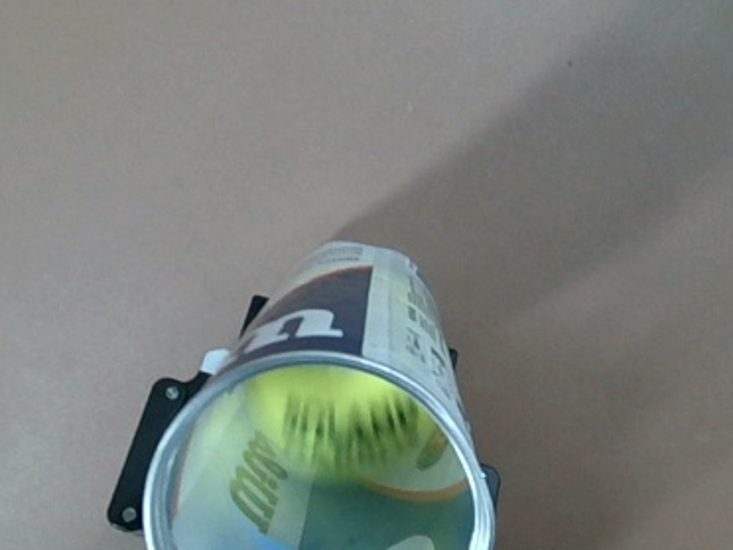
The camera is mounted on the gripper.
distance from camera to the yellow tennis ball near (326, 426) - 22.0 cm
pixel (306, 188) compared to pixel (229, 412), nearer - pixel (229, 412)
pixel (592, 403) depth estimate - 36.6 cm
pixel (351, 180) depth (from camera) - 35.4 cm
